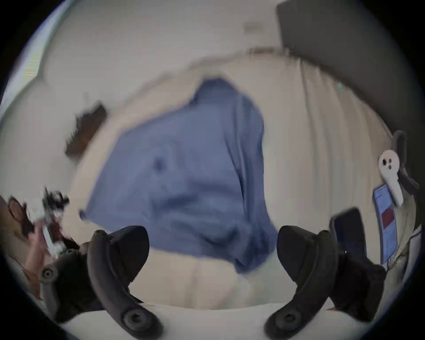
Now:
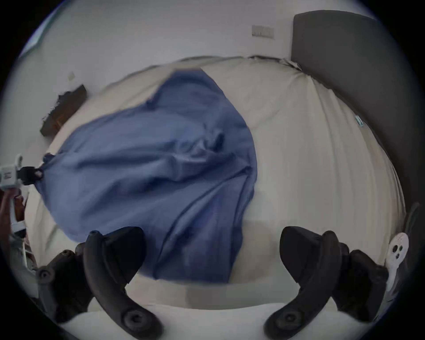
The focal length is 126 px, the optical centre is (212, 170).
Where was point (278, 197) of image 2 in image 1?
[278, 127]
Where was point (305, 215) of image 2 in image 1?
[293, 131]
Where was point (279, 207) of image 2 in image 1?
[279, 130]
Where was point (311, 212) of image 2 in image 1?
[296, 130]
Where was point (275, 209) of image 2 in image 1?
[278, 131]
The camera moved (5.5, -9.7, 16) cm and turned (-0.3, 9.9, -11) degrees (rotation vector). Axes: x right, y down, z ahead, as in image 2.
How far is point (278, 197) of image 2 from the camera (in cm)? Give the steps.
In image 1: (278, 127)
Lens distortion: too large to triangulate
Depth by eye ≈ 11.1 cm
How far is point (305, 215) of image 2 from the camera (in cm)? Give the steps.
In image 1: (293, 131)
Lens distortion: too large to triangulate
Depth by eye ≈ 9.7 cm
